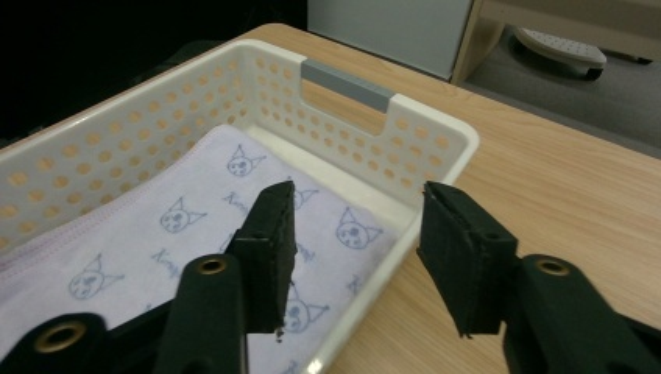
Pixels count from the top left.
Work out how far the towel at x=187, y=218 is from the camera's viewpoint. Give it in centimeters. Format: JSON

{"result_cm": 22.6}

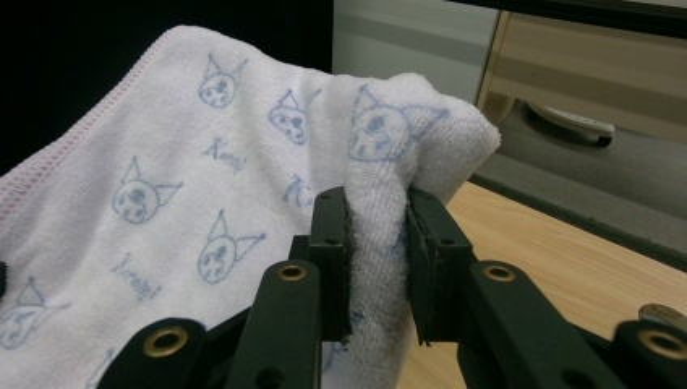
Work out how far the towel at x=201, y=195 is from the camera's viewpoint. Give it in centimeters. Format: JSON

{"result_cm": 12.7}

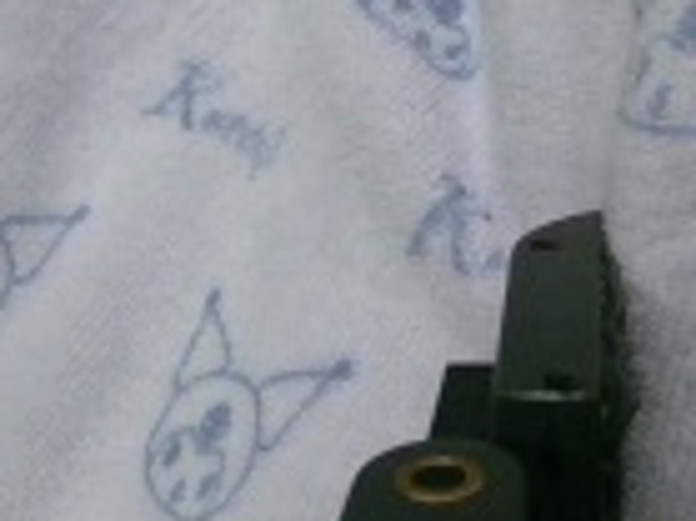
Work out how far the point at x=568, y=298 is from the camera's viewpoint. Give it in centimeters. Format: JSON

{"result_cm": 8.4}

